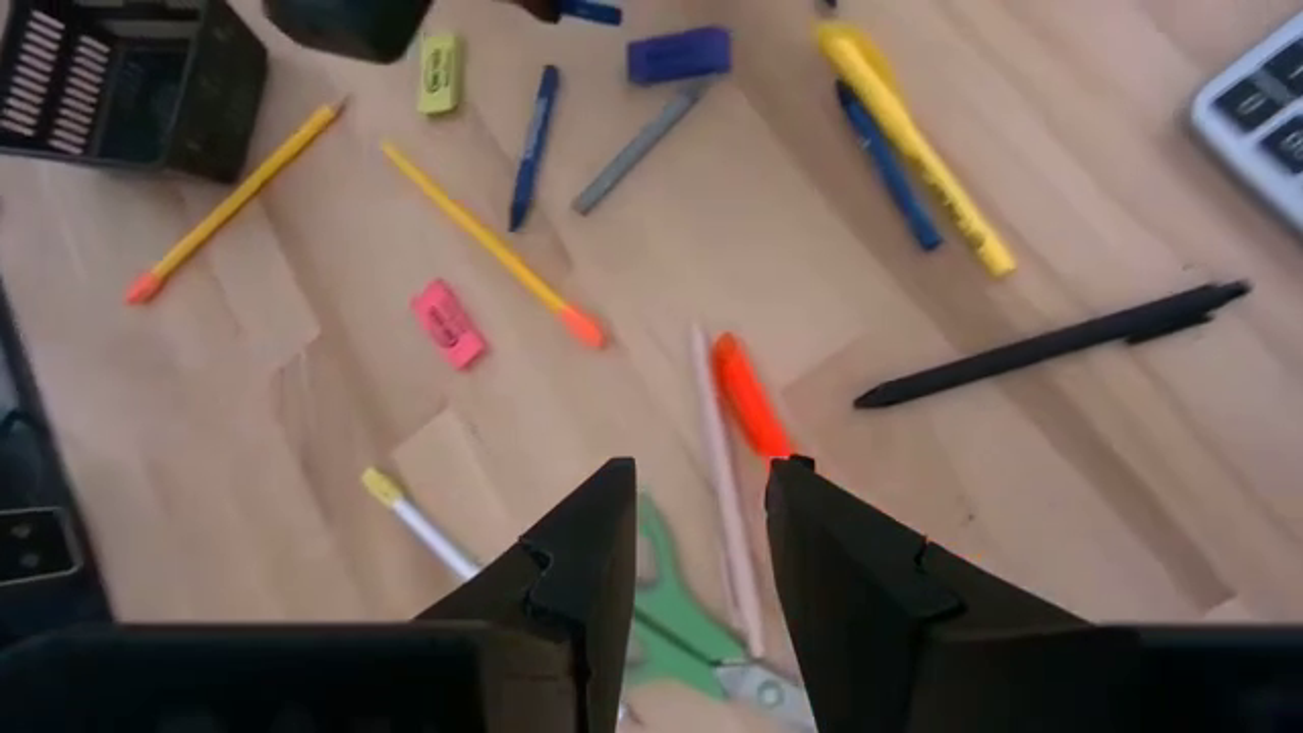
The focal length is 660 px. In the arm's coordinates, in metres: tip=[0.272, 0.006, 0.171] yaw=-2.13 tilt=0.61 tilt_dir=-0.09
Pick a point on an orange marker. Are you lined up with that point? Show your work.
Orange marker: at (735, 375)
Where the gripper would land, going straight down: (799, 488)
Offset right in the image ≈ -0.025 m
Offset up in the image ≈ 0.048 m
Image right, in the arm's axes = (cos(yaw), sin(yaw)) = (cos(-2.13), sin(-2.13)) = (-0.531, -0.848)
Image up, in the arm's axes = (-sin(yaw), cos(yaw)) = (0.848, -0.531)
Move = offset right · image right + offset up · image up = -0.025 · (-0.531, -0.848) + 0.048 · (0.848, -0.531) = (0.054, -0.004) m
Target = tip + move = (0.272, 0.006) + (0.054, -0.004) = (0.326, 0.002) m
Distance to move = √(0.054² + (-0.004)²) = 0.054 m
Lined up (within 0.02 m)? 0.054 ≥ 0.02, so no
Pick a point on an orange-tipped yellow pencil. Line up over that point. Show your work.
Orange-tipped yellow pencil: at (581, 324)
Where the gripper would land, going straight down: (799, 488)
Offset right in the image ≈ -0.098 m
Offset up in the image ≈ 0.076 m
Image right, in the arm's axes = (cos(yaw), sin(yaw)) = (cos(-2.13), sin(-2.13)) = (-0.531, -0.848)
Image up, in the arm's axes = (-sin(yaw), cos(yaw)) = (0.848, -0.531)
Move = offset right · image right + offset up · image up = -0.098 · (-0.531, -0.848) + 0.076 · (0.848, -0.531) = (0.116, 0.043) m
Target = tip + move = (0.272, 0.006) + (0.116, 0.043) = (0.388, 0.049) m
Distance to move = √(0.116² + 0.043²) = 0.124 m
Lined up before moving (within 0.02 m)? 0.124 ≥ 0.02, so no
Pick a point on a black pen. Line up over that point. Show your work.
Black pen: at (1165, 316)
Where the gripper would land, going straight down: (799, 488)
Offset right in the image ≈ 0.137 m
Offset up in the image ≈ 0.063 m
Image right, in the arm's axes = (cos(yaw), sin(yaw)) = (cos(-2.13), sin(-2.13)) = (-0.531, -0.848)
Image up, in the arm's axes = (-sin(yaw), cos(yaw)) = (0.848, -0.531)
Move = offset right · image right + offset up · image up = 0.137 · (-0.531, -0.848) + 0.063 · (0.848, -0.531) = (-0.019, -0.150) m
Target = tip + move = (0.272, 0.006) + (-0.019, -0.150) = (0.253, -0.144) m
Distance to move = √((-0.019)² + (-0.150)²) = 0.151 m
Lined up before moving (within 0.02 m)? 0.151 ≥ 0.02, so no
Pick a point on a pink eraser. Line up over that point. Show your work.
Pink eraser: at (436, 306)
Where the gripper would land, going straight down: (799, 488)
Offset right in the image ≈ -0.177 m
Offset up in the image ≈ 0.090 m
Image right, in the arm's axes = (cos(yaw), sin(yaw)) = (cos(-2.13), sin(-2.13)) = (-0.531, -0.848)
Image up, in the arm's axes = (-sin(yaw), cos(yaw)) = (0.848, -0.531)
Move = offset right · image right + offset up · image up = -0.177 · (-0.531, -0.848) + 0.090 · (0.848, -0.531) = (0.170, 0.102) m
Target = tip + move = (0.272, 0.006) + (0.170, 0.102) = (0.442, 0.108) m
Distance to move = √(0.170² + 0.102²) = 0.198 m
Lined up before moving (within 0.02 m)? 0.198 ≥ 0.02, so no
